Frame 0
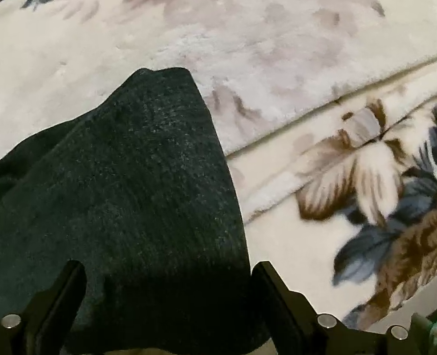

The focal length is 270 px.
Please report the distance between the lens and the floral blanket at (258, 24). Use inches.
6.7
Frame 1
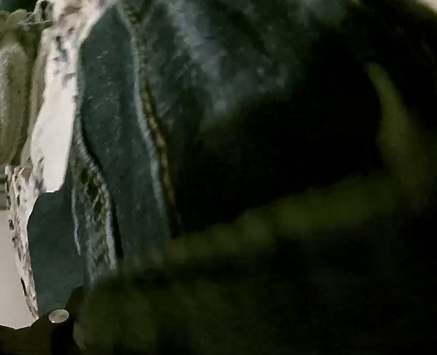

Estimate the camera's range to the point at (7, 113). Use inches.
15.5
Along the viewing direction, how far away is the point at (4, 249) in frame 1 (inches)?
52.4
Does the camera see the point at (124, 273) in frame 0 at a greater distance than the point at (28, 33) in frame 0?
No.
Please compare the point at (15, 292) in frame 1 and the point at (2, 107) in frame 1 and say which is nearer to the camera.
point at (2, 107) in frame 1
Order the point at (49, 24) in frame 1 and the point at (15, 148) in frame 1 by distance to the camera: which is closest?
point at (49, 24) in frame 1
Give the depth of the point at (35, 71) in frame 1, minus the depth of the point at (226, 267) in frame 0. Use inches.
9.6
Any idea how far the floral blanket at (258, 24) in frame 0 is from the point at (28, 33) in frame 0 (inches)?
7.8
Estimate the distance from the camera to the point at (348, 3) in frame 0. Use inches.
6.5
